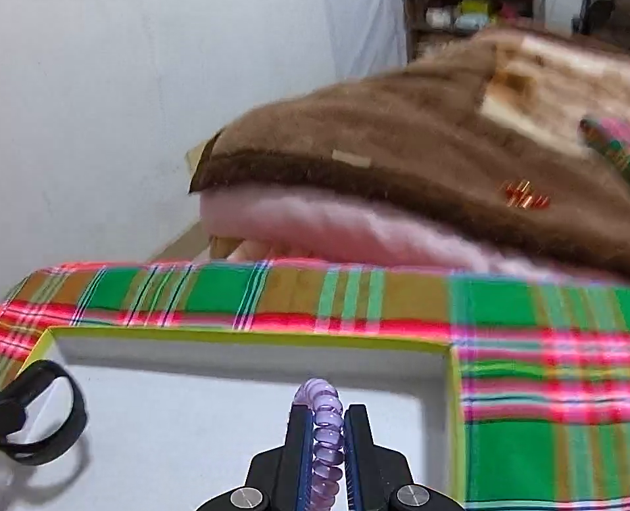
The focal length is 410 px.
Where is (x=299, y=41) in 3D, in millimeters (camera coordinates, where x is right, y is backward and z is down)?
(-60, -1359, -802)

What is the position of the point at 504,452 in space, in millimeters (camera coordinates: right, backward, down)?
(93, -164, 93)

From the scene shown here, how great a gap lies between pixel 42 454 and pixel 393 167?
1.205 feet

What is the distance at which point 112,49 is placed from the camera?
82.6 centimetres

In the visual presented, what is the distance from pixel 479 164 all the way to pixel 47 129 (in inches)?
34.73

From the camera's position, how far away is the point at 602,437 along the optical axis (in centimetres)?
15.5

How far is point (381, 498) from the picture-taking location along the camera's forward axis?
2.72 inches

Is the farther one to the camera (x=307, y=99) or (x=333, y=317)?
(x=307, y=99)

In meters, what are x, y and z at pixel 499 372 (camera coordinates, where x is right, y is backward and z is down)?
(0.102, -0.200, 0.062)

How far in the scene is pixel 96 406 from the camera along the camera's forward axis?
0.746 ft

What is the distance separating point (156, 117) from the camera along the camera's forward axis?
100.1 centimetres

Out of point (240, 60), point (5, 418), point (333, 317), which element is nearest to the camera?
point (5, 418)

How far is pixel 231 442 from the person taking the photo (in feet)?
0.639

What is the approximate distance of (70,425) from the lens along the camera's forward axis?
0.166 metres

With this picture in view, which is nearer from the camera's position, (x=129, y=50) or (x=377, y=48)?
(x=129, y=50)

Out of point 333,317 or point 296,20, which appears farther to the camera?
point 296,20

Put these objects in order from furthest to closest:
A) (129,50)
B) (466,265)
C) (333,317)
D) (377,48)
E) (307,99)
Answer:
(377,48)
(129,50)
(307,99)
(466,265)
(333,317)

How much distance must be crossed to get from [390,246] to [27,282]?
0.387m

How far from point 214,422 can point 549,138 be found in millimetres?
550

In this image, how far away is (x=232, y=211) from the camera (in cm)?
44.8

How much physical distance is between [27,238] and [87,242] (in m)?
0.172

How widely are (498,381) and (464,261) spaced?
6.29 inches

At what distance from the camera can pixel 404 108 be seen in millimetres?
475
